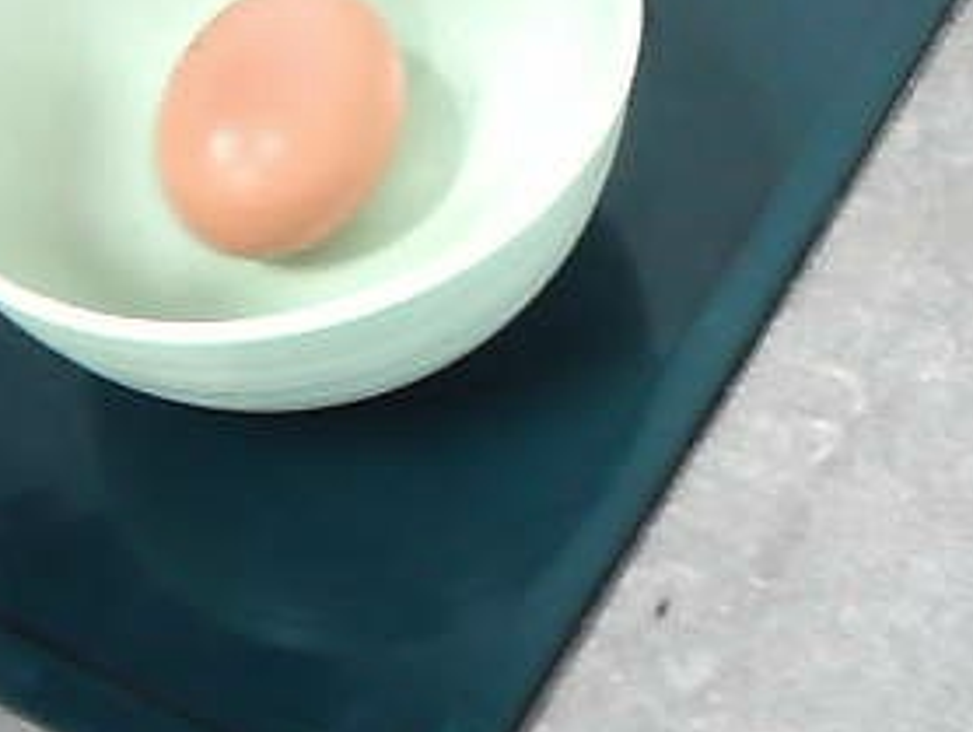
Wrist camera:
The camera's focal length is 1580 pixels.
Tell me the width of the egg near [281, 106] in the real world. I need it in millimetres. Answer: 53
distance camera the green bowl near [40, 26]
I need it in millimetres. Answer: 295
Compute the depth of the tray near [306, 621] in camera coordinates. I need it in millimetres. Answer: 287
